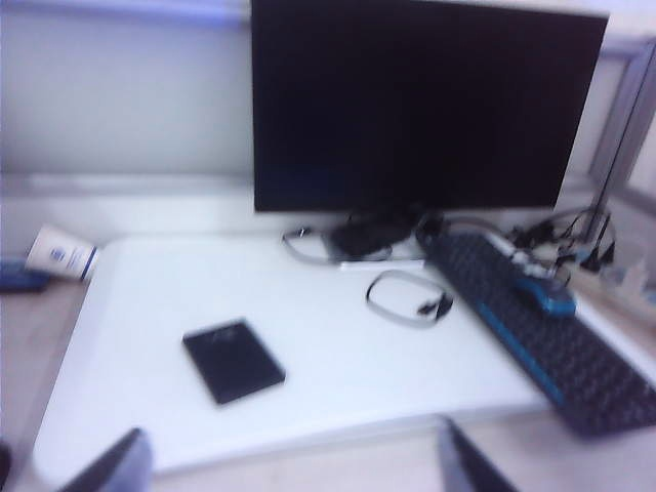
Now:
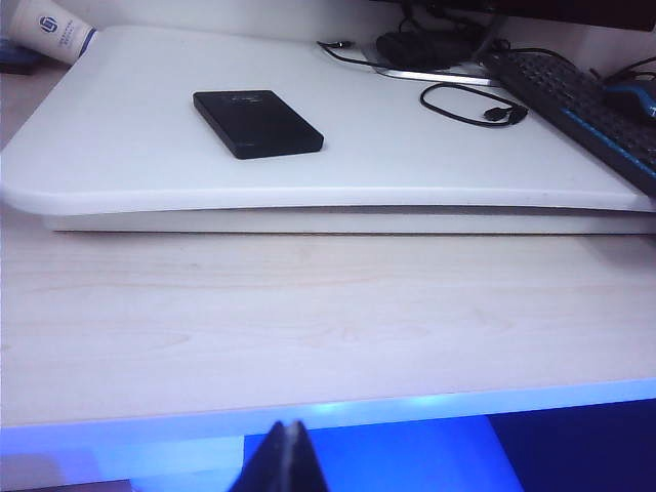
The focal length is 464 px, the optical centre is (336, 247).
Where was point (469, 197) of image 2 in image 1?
[402, 414]
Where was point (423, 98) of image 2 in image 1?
[369, 296]
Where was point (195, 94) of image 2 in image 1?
[183, 338]
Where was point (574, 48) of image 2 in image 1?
[497, 211]
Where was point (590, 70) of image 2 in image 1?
[514, 229]
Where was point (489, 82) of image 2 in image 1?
[424, 263]
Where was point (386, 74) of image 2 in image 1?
[339, 265]
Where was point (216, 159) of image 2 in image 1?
[202, 409]
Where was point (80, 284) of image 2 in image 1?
out of view
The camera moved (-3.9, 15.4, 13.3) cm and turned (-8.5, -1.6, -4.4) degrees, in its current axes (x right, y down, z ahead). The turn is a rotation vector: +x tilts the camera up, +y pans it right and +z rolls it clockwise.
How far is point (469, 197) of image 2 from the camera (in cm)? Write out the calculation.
In image 1: (402, 414)
Lens distortion: small
Corrected for the turn = (402, 414) rotated by (8.5, 1.6, 4.4) degrees = (402, 345)
Parallax in y = 345 - 197 = 148 px
Pixels from centre = 345 - 247 = 98 px
Depth = (focal length * move down - pixels from centre * move ahead) / parallax = (464 * 15.4 - 98 * 13.3) / 148 = (7145.6 - 1303.4) / 148 = 5842.2 / 148 = 39.5 cm
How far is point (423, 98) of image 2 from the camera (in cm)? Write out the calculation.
In image 1: (369, 296)
Lens distortion: small
Corrected for the turn = (369, 296) rotated by (8.5, 1.6, 4.4) degrees = (381, 230)
Parallax in y = 230 - 98 = 132 px
Pixels from centre = 230 - 247 = -17 px
Depth = (focal length * move down - pixels from centre * move ahead) / parallax = (464 * 15.4 - (-17) * 13.3) / 132 = (7145.6 - (-226.1)) / 132 = 7371.7 / 132 = 55.8 cm
